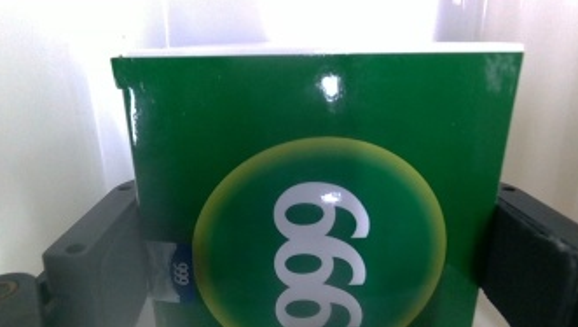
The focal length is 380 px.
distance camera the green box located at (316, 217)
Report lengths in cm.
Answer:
~7.6cm.
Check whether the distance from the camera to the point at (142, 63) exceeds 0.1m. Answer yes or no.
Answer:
No.
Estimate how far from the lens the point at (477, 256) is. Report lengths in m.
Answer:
~0.083m.
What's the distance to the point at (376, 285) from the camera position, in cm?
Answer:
~8.0cm.
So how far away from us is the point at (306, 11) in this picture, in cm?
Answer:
~14.3cm.
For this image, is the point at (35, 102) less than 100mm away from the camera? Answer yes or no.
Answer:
No.
